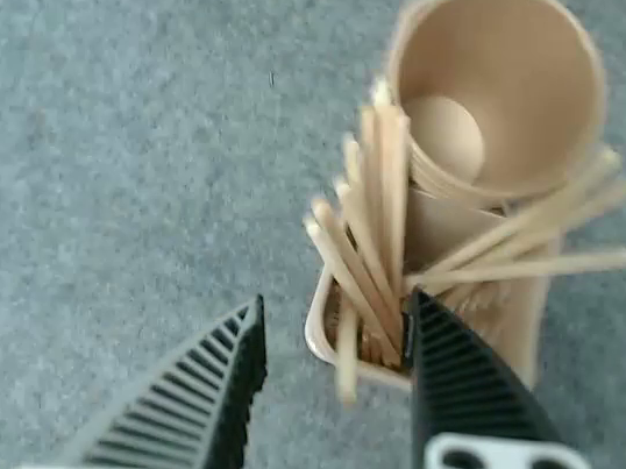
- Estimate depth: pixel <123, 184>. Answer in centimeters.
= 31.1
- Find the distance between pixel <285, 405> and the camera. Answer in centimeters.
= 30.6
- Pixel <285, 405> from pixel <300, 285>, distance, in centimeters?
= 6.8
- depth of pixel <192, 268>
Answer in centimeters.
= 31.1
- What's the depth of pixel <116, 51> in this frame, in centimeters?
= 31.4
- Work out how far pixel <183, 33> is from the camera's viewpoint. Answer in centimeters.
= 31.6
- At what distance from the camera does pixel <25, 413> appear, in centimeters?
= 30.0
